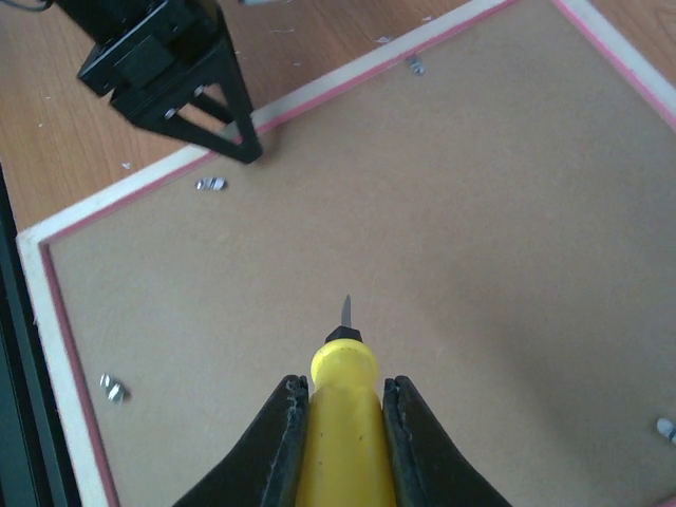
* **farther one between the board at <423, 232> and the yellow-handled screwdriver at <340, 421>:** The board
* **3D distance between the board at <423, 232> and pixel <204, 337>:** 154 mm
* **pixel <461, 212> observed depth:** 265 mm
